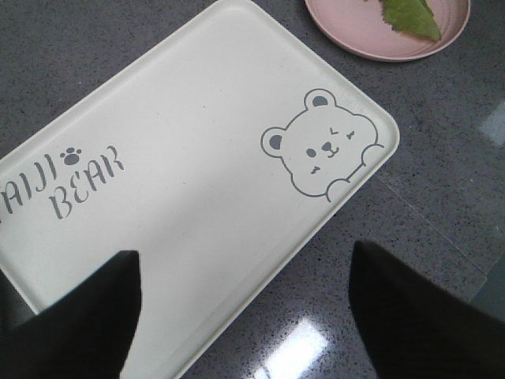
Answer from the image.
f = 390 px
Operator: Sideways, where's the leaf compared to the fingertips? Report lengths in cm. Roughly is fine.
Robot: right by 20
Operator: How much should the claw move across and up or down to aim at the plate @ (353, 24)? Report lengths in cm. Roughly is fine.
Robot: right by 14; up by 6
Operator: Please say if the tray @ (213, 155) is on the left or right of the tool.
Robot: left
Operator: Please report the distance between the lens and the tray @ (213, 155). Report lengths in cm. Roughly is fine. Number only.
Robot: 41
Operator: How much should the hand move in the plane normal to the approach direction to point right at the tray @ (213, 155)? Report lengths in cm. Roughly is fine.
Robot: left by 3; down by 6
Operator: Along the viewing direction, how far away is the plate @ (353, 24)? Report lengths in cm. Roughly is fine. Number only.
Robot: 47
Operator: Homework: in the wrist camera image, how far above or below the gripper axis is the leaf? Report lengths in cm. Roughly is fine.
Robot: up by 7
